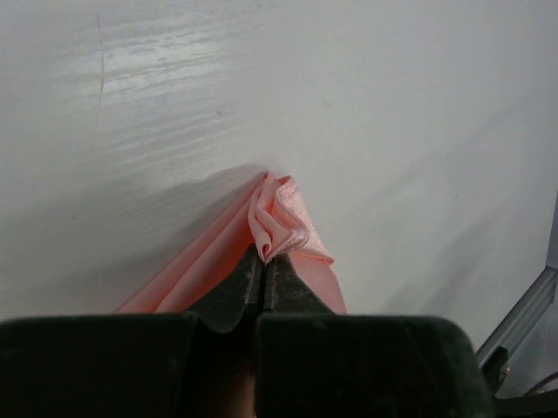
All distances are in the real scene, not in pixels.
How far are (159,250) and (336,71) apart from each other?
4.93 inches

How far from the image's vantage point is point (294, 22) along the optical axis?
15.5 centimetres

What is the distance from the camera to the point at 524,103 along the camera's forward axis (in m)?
0.339

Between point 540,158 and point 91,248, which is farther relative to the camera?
point 540,158

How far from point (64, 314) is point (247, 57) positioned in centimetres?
12.4

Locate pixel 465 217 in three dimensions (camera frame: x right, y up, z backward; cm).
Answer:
(17.1, -0.3, -31.6)

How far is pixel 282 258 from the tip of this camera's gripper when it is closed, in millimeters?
26

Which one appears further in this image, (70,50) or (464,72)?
(464,72)

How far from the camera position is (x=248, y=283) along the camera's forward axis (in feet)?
0.321

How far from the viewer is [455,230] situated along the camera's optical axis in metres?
0.309

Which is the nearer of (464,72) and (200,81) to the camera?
(200,81)

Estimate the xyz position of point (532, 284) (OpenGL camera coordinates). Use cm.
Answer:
(40.4, -11.4, -54.3)

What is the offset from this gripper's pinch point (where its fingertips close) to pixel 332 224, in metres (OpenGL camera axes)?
(0.036, 0.010, -0.054)

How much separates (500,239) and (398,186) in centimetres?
23.0

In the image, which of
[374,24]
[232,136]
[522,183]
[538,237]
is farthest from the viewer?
[538,237]

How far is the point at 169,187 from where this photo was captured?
5.41 inches

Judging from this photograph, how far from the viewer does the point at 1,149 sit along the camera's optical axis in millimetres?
102

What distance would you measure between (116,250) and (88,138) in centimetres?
4.3

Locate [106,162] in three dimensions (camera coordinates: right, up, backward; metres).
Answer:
(-0.062, 0.018, -0.121)

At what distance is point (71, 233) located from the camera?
0.119 metres

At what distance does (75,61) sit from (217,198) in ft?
0.235

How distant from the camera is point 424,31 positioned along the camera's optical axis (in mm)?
215

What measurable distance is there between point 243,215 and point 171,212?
3.2cm

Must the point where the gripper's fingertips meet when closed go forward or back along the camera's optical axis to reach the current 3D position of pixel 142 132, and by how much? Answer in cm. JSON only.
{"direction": "back", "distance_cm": 2.3}

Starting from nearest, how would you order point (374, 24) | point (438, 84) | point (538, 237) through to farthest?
point (374, 24)
point (438, 84)
point (538, 237)

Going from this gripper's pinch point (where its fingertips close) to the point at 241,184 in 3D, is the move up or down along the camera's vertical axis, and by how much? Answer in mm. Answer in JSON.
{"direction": "up", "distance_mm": 30}

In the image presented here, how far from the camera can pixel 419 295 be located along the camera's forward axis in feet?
0.966
